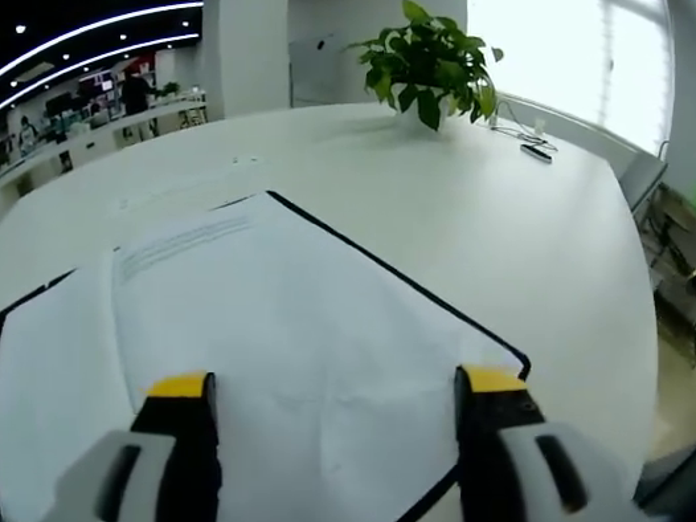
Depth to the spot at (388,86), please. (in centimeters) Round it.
The camera is 56 centimeters from the spot at (388,86).
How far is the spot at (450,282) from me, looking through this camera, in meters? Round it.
0.21 meters from the camera.
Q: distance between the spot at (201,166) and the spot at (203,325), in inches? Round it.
They're about 15 inches apart.
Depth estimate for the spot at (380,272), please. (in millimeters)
Looks like 195 millimeters.
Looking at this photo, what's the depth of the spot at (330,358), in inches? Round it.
5 inches.
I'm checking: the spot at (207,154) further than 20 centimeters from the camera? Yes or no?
yes
